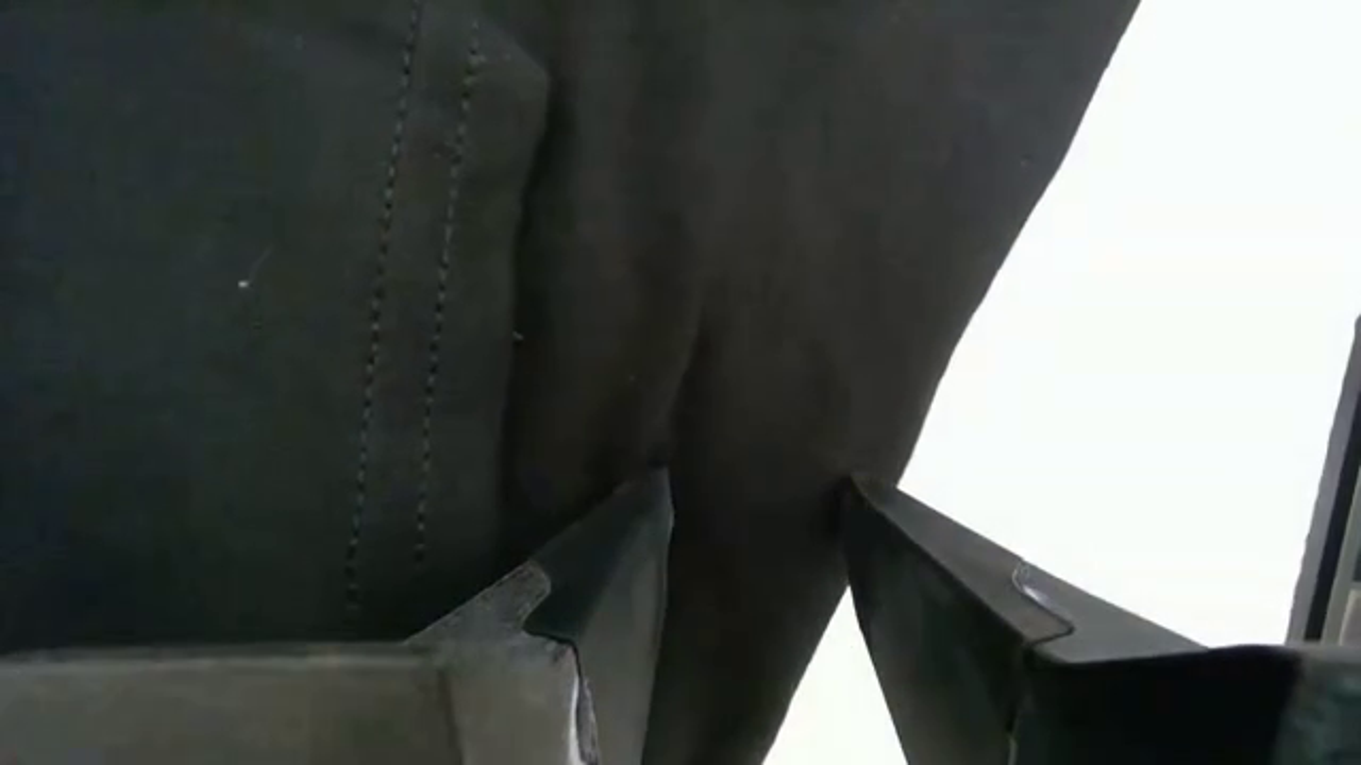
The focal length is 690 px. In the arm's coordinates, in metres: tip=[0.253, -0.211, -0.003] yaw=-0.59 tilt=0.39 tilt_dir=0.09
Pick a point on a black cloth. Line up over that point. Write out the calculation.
Black cloth: at (749, 460)
Going straight down, the gripper lands at: (750, 509)
Error right in the image ≈ 0.000 m
Error up in the image ≈ 0.009 m
Image right, in the arm's axes = (cos(yaw), sin(yaw)) = (cos(-0.59), sin(-0.59)) = (0.831, -0.556)
Image up, in the arm's axes = (-sin(yaw), cos(yaw)) = (0.556, 0.831)
Move = error right × image right + error up × image up = 0.000 × (0.831, -0.556) + 0.009 × (0.556, 0.831) = (0.005, 0.007) m
Goal = tip + move = (0.253, -0.211) + (0.005, 0.007) = (0.258, -0.204) m
Distance to move = √(0.005² + 0.007²) = 0.009 m
Lined up before the move (within 0.02 m)? 0.009 < 0.02, so yes
